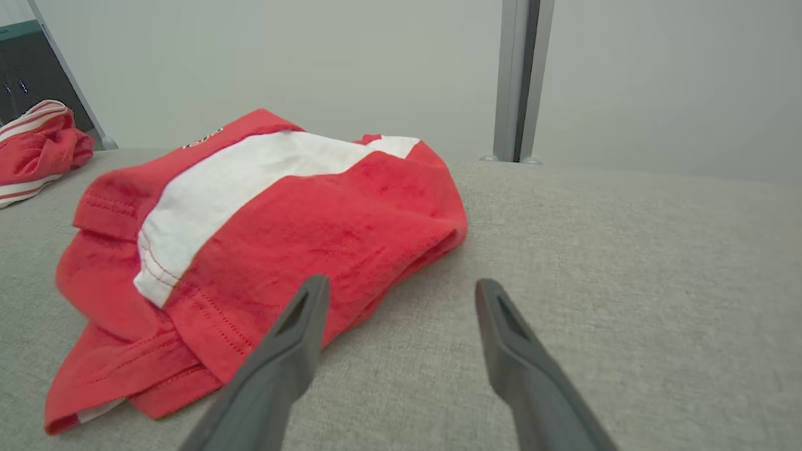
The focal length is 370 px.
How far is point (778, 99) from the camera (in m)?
0.451
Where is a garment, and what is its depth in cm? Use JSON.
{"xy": [275, 204], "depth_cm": 16.4}
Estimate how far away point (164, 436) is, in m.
0.151
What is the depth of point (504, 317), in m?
0.091
